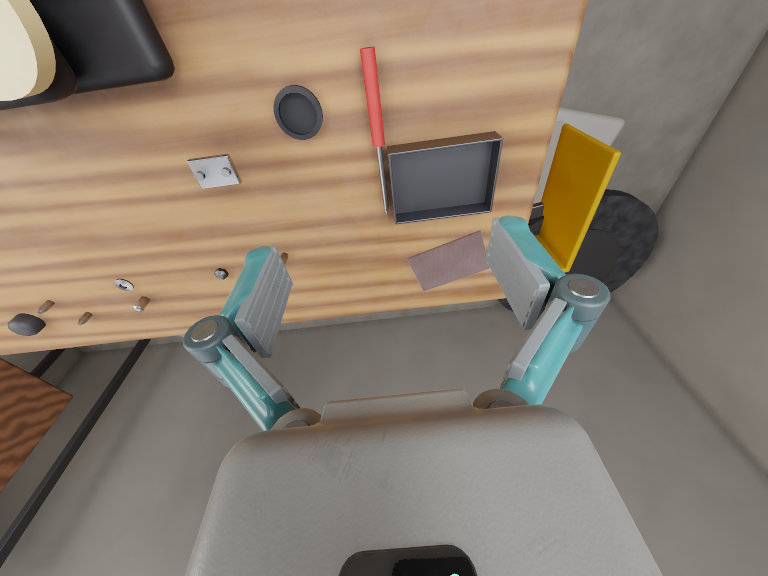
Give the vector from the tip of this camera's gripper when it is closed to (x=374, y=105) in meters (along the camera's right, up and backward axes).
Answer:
(-0.011, 0.191, -0.190)

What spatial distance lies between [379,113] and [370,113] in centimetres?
1.0

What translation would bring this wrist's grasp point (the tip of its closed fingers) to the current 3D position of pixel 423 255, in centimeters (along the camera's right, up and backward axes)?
(6.8, 3.9, -35.7)

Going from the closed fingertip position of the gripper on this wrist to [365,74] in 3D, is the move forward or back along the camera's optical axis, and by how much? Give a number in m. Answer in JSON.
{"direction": "forward", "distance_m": 0.172}

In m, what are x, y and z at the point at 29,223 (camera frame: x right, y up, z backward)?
(-0.523, 0.095, -0.421)

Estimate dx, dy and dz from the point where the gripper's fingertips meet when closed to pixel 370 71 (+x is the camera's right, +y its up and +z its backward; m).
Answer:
(-0.015, 0.214, -0.169)

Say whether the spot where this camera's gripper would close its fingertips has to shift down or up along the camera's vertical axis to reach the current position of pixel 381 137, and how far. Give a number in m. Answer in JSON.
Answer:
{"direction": "up", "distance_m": 0.168}

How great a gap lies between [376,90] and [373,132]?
4.3cm

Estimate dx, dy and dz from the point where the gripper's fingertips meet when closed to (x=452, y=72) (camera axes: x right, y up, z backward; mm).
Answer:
(76, 225, -186)

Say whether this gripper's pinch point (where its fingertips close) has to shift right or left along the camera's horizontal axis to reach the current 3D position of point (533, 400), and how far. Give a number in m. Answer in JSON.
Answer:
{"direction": "right", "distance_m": 0.038}

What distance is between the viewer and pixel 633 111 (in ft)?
3.485

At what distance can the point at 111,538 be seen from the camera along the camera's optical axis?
1.155m

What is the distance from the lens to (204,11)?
27.8 cm

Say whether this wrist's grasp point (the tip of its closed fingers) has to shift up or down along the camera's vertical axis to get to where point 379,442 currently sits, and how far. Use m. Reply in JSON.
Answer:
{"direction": "down", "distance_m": 0.045}

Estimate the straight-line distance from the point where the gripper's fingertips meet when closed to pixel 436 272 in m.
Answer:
0.398

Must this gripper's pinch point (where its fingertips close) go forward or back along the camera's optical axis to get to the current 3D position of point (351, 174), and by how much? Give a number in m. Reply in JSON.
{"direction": "forward", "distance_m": 0.259}

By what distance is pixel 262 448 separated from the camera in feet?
0.176

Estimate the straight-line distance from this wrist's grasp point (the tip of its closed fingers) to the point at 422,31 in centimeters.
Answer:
29.9

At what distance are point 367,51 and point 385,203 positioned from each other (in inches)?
6.76

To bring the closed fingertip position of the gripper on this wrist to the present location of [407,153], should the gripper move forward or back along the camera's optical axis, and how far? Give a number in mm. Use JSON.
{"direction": "forward", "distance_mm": 215}
